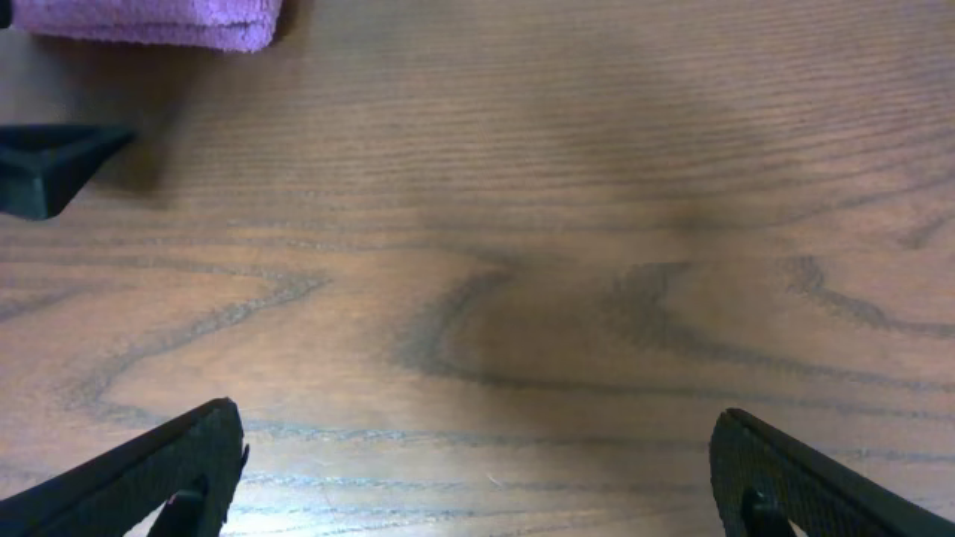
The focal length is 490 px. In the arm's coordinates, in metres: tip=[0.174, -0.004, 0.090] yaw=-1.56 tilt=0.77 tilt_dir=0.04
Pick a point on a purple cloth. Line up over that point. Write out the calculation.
Purple cloth: pixel (227, 24)
Where the gripper would land: (480, 442)
Error right in the picture ≈ -0.121 m
Error up in the picture ≈ 0.186 m
Picture right, in the arm's axes = (cos(yaw), sin(yaw)) = (cos(-1.56), sin(-1.56)) = (0.011, -1.000)
Picture up, in the arm's axes = (-sin(yaw), cos(yaw)) = (1.000, 0.011)
Move = error right × picture right + error up × picture up = -0.121 × (0.011, -1.000) + 0.186 × (1.000, 0.011) = (0.185, 0.123) m
Target = tip + move = (0.174, -0.004) + (0.185, 0.123) = (0.359, 0.119) m
Distance to move = √(0.185² + 0.123²) = 0.222 m
Lined up before moving (within 0.02 m)? 0.222 ≥ 0.02, so no
